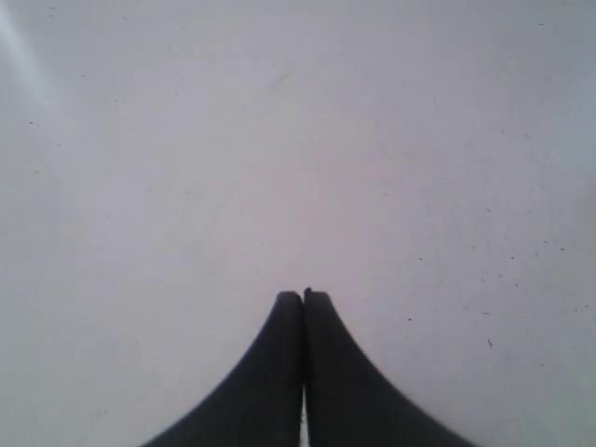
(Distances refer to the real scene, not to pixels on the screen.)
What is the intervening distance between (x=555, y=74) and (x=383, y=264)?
0.261m

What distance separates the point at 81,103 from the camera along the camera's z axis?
1.327 feet

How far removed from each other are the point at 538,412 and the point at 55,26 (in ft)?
1.892

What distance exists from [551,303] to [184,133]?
0.910 ft

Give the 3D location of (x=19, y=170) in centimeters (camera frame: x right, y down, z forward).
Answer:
(-20.5, -2.4, 34.3)

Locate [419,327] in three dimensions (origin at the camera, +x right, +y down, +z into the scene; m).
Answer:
(0.064, 0.065, 0.239)

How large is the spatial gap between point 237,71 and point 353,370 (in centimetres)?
39.0

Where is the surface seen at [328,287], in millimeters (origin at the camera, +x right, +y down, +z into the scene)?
(18, 48, 259)

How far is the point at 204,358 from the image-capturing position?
0.233 metres

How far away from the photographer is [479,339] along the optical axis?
0.766 feet

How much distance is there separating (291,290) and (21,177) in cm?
22.3

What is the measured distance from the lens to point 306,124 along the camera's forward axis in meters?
0.368

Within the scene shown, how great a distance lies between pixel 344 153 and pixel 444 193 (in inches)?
3.08

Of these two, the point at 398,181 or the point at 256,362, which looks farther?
the point at 398,181

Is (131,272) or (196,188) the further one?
(196,188)

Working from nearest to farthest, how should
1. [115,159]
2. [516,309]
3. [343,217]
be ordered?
[516,309], [343,217], [115,159]

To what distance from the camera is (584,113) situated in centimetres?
35.9

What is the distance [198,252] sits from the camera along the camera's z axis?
0.280m

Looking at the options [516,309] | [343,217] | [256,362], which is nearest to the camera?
[256,362]

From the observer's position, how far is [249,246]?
28.2cm

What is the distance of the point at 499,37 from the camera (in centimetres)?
45.0

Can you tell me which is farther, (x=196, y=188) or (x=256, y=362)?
(x=196, y=188)

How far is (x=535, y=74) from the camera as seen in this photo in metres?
0.401
